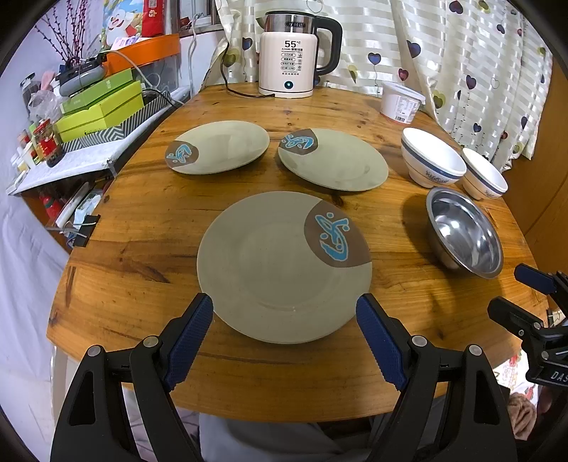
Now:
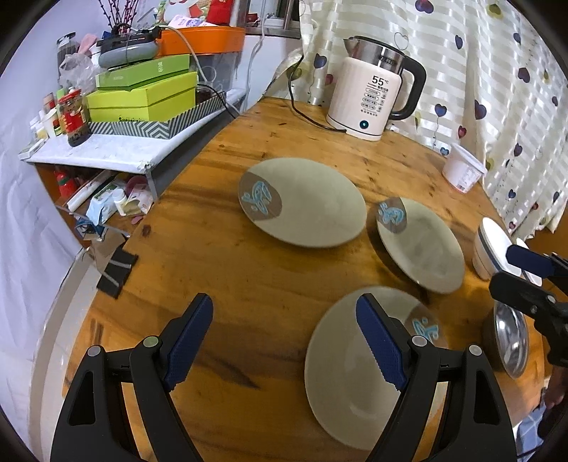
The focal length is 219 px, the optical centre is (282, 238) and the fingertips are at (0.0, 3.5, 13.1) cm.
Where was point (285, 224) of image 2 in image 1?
[199, 164]
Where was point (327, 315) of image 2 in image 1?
[219, 216]
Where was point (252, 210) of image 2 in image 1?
[173, 162]
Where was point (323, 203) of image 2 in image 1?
[232, 144]
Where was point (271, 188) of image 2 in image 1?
[191, 146]
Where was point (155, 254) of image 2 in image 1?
[111, 211]
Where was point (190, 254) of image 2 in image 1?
[133, 204]
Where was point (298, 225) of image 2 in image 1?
[209, 164]
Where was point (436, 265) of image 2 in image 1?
[349, 172]
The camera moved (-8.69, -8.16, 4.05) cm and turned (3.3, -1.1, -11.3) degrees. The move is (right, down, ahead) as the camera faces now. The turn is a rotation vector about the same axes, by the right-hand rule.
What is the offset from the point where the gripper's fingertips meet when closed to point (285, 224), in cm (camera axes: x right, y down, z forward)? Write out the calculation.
In image 1: (199, 164)
Lens distortion: too large to triangulate
Depth: about 22.0 cm
Right of the camera = (x - centre x) * depth / focal length = (285 - 282) * 22.0 / 219 = 0.3 cm
Down from the camera = (y - centre y) * depth / focal length = (224 - 238) * 22.0 / 219 = -1.4 cm
From the fingertips = (right, down, depth) - fingertips = (0.3, -1.4, 22.0) - (0.0, 3.5, 13.1) = (0.3, -4.9, 8.9) cm
Between the fingers? no
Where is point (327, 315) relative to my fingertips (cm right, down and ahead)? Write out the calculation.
In image 1: (219, 216)
Lens distortion: small
Corrected for the turn = (219, 216) rotated by (-3.3, 1.1, 11.3) degrees = (228, 217)
Disparity in x = 228 - 327 = -99 px
Pixels from centre = 228 - 282 = -54 px
Depth = (focal length * move right - pixels from centre * move ahead) / disparity = (219 * (-8.69) - (-54) * 4.05) / (-99) = (-1903.11 - (-218.7)) / (-99) = -1684.41 / (-99) = 17.0 cm
Right of the camera: about 3.8 cm
Down from the camera: about 6.4 cm
From the fingertips = (right, down, depth) - fingertips = (3.8, 6.4, 17.0) - (0.0, 3.5, 13.1) = (3.8, 2.9, 3.9) cm
Between the fingers? no
